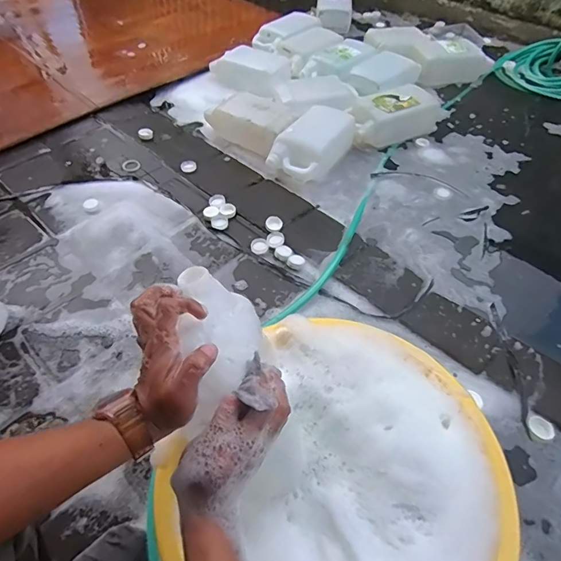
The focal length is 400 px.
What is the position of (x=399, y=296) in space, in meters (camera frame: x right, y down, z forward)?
(0.289, 0.040, 0.960)

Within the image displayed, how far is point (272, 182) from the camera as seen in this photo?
128.5 centimetres

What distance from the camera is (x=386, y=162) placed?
136.0 cm

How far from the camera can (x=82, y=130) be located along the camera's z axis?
1.42m

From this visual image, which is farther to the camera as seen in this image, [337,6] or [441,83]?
[337,6]

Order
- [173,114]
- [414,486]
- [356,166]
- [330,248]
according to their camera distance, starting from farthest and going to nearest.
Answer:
[173,114] → [356,166] → [330,248] → [414,486]

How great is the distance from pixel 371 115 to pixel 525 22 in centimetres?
151.8

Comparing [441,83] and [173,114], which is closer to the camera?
[173,114]

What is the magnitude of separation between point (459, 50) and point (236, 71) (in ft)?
3.19

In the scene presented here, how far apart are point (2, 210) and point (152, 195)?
435 mm

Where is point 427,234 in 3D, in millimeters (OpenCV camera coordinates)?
(424, -131, 1139)

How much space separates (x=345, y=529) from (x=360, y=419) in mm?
151

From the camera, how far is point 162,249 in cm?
106.8

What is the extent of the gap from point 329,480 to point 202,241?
69.6 centimetres

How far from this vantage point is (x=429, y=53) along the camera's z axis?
5.566 feet

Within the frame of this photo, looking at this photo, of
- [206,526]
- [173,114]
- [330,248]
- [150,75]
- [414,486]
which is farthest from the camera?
[150,75]

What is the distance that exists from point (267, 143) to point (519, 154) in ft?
2.97

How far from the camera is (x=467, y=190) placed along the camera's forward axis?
4.199ft

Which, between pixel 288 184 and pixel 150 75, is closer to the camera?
pixel 288 184

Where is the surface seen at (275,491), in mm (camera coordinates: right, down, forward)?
(-7, 310, 580)

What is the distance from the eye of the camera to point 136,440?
0.36 m

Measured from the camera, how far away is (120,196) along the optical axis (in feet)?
3.91

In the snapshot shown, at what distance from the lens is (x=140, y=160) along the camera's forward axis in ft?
4.37
